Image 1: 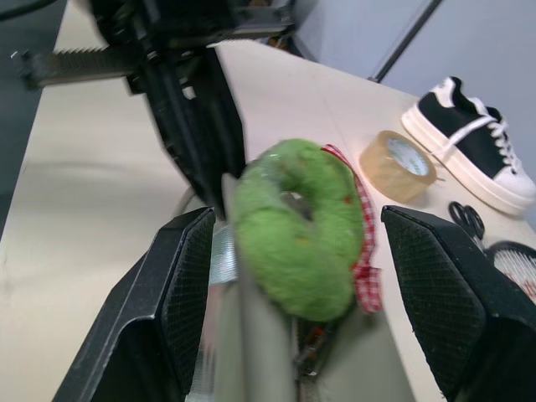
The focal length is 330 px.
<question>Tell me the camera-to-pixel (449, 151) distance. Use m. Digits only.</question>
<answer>0.556</answer>
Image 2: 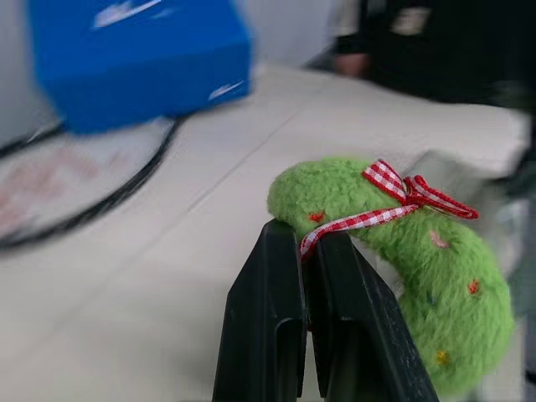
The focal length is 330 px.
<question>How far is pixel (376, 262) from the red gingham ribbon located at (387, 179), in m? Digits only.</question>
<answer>0.025</answer>
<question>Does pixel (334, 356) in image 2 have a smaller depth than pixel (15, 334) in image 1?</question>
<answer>Yes.</answer>
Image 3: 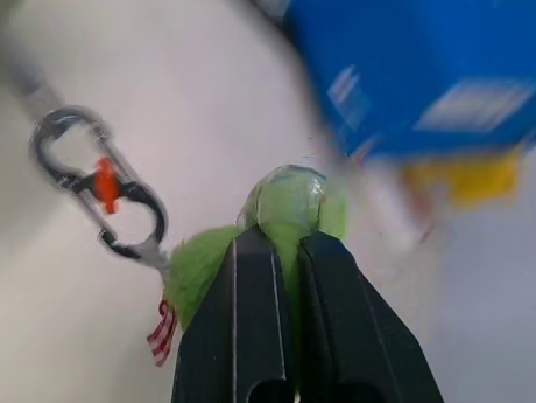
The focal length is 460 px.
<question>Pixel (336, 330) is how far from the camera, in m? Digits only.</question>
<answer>0.065</answer>
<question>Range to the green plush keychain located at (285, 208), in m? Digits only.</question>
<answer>0.097</answer>
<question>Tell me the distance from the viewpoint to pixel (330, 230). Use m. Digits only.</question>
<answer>0.102</answer>
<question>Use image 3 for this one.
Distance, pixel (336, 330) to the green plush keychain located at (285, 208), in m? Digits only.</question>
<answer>0.037</answer>
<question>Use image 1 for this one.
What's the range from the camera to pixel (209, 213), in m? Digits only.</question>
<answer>0.095</answer>
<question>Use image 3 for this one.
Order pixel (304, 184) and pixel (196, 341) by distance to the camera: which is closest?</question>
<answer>pixel (196, 341)</answer>
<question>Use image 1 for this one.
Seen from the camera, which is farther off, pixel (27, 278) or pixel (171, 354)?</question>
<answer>pixel (27, 278)</answer>
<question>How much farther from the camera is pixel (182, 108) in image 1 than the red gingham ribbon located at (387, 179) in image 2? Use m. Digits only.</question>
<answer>0.040</answer>
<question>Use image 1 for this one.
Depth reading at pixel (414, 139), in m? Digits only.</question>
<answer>0.591</answer>
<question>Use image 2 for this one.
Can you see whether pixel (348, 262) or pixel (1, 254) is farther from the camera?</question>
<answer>pixel (1, 254)</answer>
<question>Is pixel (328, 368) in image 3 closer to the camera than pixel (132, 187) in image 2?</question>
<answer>Yes.</answer>
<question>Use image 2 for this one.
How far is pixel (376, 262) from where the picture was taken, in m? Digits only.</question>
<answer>0.095</answer>
